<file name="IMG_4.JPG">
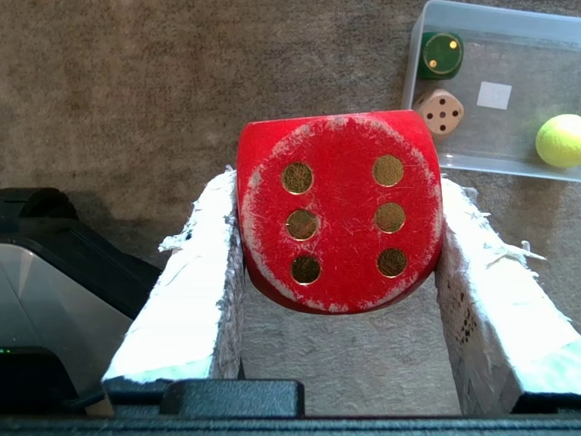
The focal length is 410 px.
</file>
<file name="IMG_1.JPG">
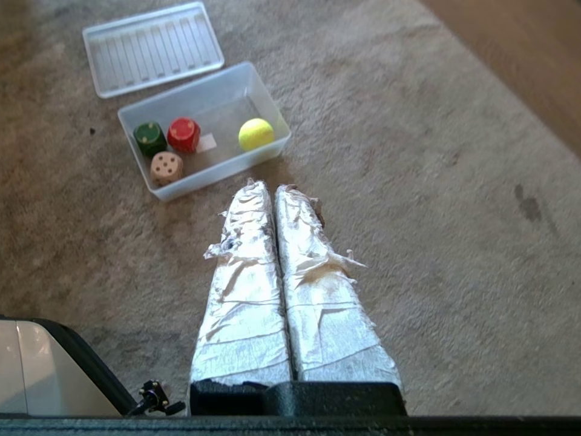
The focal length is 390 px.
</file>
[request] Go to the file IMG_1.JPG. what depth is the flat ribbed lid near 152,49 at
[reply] ~0.835 metres
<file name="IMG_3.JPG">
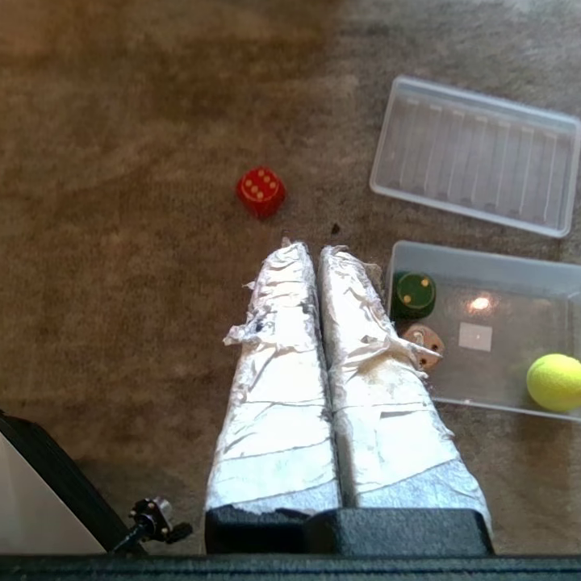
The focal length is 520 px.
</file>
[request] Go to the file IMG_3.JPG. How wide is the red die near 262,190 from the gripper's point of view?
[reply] ~0.063 metres
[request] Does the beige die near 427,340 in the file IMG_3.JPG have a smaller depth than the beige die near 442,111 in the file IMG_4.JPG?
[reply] Nope
